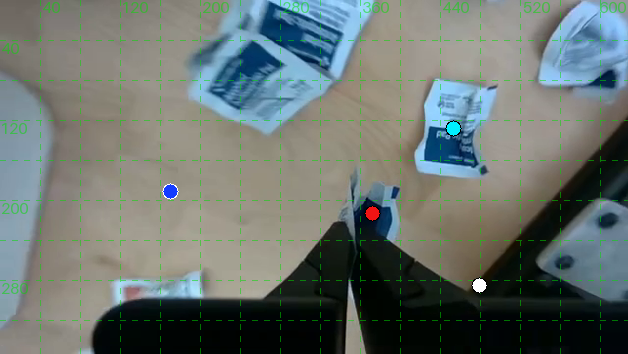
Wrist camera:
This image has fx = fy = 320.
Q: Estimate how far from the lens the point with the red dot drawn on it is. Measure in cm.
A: 11.3 centimeters.
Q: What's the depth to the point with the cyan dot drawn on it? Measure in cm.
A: 16.8 centimeters.
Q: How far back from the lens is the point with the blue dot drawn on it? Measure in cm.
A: 18.3 centimeters.
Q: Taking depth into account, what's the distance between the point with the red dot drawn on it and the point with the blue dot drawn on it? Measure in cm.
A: 12.6 centimeters.
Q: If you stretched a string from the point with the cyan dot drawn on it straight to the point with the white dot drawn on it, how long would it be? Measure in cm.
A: 11.3 centimeters.
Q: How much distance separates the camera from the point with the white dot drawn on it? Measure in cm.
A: 21.1 centimeters.
